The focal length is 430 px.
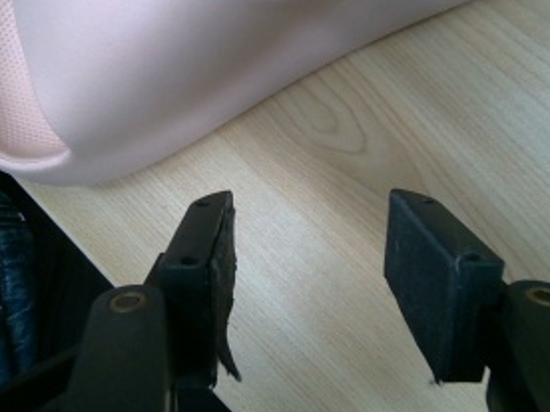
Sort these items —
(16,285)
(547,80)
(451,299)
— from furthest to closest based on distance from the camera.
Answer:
1. (16,285)
2. (547,80)
3. (451,299)

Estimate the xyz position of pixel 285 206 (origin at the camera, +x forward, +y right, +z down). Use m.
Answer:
(0.173, 0.004, 0.000)

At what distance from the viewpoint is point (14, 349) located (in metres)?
0.255

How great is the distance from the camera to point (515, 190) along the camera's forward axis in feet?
0.513

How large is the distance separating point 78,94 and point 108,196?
0.237ft

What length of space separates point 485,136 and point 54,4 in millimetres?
146

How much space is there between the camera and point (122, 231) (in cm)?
18.8

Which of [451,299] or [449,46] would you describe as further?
[449,46]

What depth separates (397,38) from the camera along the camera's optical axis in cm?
16.1

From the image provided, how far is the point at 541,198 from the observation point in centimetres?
15.5

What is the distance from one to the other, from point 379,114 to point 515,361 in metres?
0.115

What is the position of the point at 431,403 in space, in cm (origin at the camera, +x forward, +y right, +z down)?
(16.7, 6.0, 7.6)

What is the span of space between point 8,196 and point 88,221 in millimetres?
139

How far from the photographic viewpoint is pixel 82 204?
0.192 metres

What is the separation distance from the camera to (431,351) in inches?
3.14

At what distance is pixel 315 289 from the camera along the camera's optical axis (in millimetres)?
173

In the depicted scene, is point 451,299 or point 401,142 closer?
point 451,299

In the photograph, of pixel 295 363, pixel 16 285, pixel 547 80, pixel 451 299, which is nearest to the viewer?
pixel 451 299

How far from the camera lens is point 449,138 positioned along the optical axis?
0.159m

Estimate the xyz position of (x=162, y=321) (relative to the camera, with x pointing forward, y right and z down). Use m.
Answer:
(0.066, -0.017, 0.018)

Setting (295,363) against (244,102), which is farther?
(295,363)

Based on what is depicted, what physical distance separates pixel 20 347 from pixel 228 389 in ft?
0.496

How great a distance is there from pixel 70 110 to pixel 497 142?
0.145 metres
